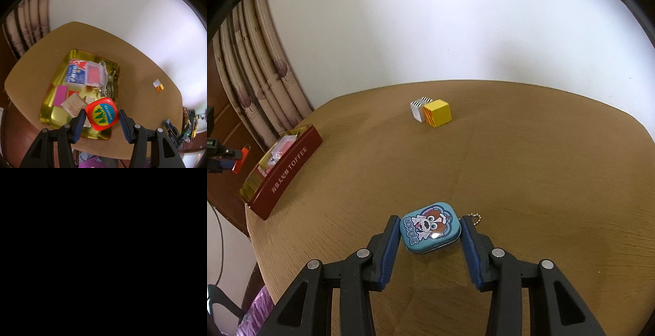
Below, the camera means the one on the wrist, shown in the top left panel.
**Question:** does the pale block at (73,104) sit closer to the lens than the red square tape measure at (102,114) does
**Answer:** No

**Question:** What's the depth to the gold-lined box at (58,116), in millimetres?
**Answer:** Approx. 194 mm

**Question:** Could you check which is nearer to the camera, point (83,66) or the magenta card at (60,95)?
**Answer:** The magenta card at (60,95)

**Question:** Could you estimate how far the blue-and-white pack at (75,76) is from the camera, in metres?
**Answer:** Approx. 0.21 m

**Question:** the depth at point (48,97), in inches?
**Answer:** Approx. 7 in

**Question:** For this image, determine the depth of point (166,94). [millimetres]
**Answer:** Approx. 384 mm

